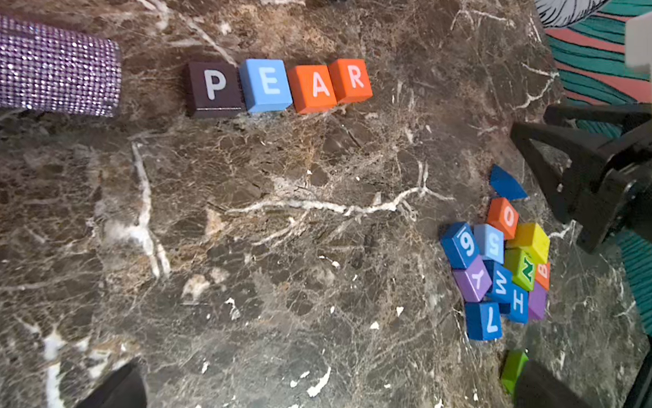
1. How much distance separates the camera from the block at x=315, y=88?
About 27.1 cm
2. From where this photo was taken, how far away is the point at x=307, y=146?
About 27.7 cm
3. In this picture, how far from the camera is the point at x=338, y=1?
About 31.9 cm
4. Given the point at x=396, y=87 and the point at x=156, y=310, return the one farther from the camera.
The point at x=396, y=87
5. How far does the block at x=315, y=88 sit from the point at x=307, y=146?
About 4.0 cm
